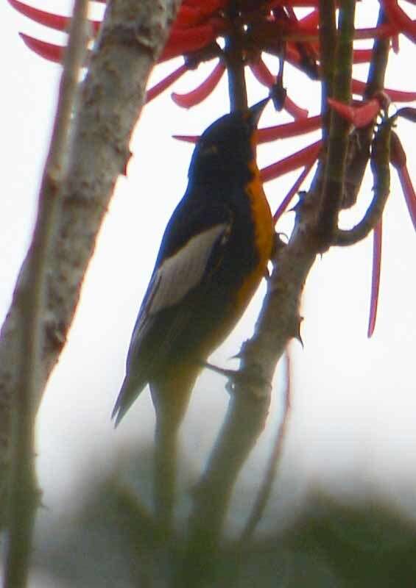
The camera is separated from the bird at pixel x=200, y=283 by 73.1cm.
